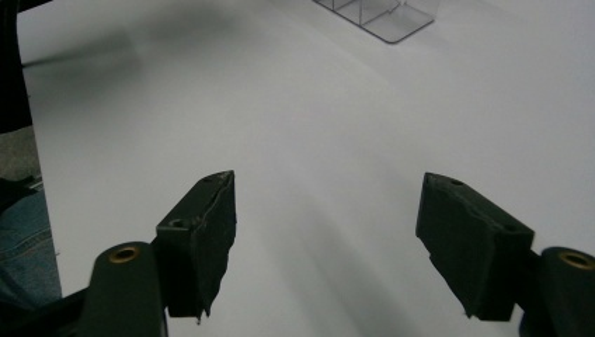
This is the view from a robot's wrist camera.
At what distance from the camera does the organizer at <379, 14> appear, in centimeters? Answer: About 29.6 centimeters from the camera.
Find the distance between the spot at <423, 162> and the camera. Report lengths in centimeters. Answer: 20.1 centimeters from the camera.
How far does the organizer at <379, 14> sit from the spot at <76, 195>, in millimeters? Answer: Around 308 millimeters.
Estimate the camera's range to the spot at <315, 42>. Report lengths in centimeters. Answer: 29.1 centimeters from the camera.
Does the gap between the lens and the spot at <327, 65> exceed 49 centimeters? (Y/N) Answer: N
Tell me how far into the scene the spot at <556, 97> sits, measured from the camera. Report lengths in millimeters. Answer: 215 millimeters from the camera.
